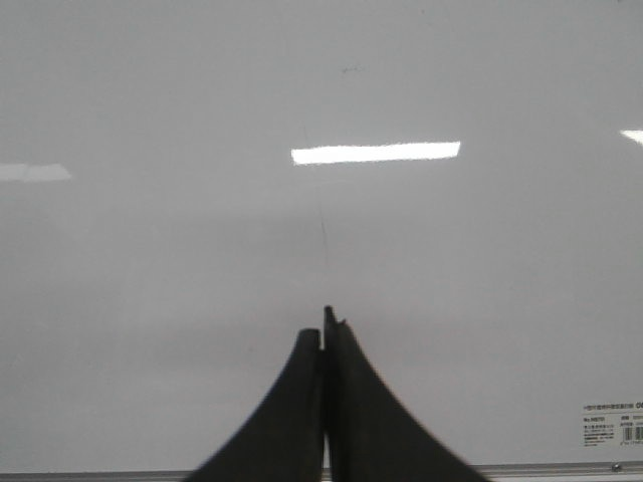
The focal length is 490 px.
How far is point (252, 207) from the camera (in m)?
0.302
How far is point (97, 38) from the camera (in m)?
0.305
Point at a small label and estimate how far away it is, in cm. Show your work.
Location: (610, 424)
Edges: (612, 404), (612, 446)
Span in pixels = 446 - 404 = 42 px
Physical span ≈ 2.6 cm
Distance = focal length * physical span / span in pixels = 490 * 2.6 / 42 = 30.3 cm
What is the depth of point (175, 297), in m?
0.306
